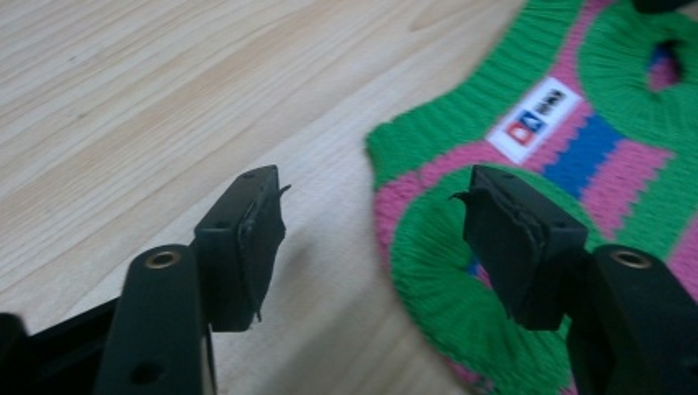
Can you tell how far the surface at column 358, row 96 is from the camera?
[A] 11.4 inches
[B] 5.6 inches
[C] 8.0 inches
B
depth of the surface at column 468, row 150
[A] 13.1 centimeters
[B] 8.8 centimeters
A
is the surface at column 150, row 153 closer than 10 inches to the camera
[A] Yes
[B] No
A
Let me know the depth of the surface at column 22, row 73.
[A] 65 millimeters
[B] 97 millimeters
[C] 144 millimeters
C
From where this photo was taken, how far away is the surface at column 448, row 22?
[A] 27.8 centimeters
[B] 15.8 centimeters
B
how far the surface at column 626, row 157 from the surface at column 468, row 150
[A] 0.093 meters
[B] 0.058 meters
B
